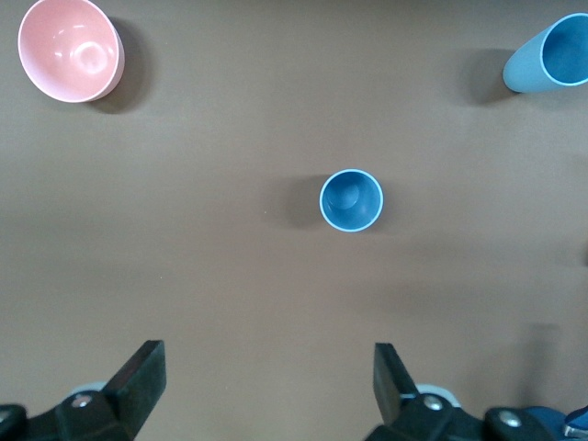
Q: If you stretched a string from the point at column 214, row 62 straight to the point at column 184, row 152, how long would it be? No need to be exact.
A: 140 millimeters
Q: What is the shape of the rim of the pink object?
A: Round, like a circle
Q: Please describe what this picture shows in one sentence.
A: The picture shows a pink bowl and two blue cups on a plain greyish-brown surface, with the dark fingers of a gripper visible at the bottom edge.
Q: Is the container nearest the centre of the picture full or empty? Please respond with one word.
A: Empty
Q: Camera-to-empty cup at column 351, row 200 range? No need to be exact.
A: 542 millimeters
Q: For the log: distance between the point at column 160, row 128 and the empty cup at column 351, row 200? No need to be exact.
A: 311 millimeters
